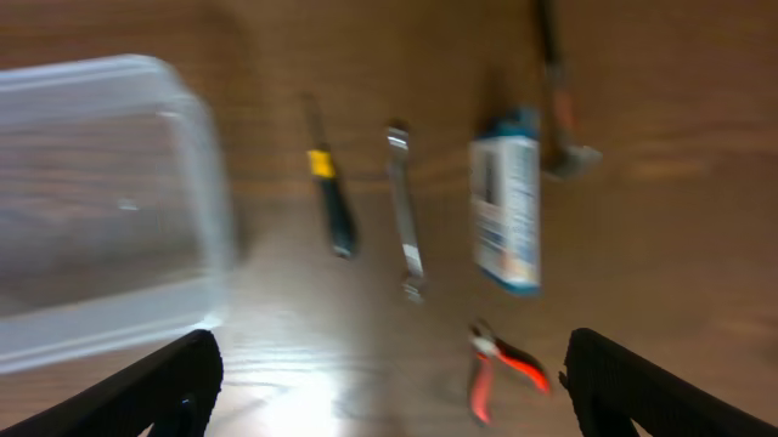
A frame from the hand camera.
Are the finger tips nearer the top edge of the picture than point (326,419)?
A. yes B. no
A
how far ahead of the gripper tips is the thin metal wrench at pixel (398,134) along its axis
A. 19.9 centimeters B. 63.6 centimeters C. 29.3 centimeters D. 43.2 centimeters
C
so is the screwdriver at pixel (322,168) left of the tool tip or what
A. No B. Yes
B
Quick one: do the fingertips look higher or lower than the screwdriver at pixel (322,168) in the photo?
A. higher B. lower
B
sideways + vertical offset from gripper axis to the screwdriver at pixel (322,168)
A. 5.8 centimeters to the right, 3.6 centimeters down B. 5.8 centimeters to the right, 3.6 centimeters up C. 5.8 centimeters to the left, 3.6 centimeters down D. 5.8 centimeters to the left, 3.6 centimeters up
C
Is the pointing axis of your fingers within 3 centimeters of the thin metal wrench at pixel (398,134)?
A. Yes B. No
A
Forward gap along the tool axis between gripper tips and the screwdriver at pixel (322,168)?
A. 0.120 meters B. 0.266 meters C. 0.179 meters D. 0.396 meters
B
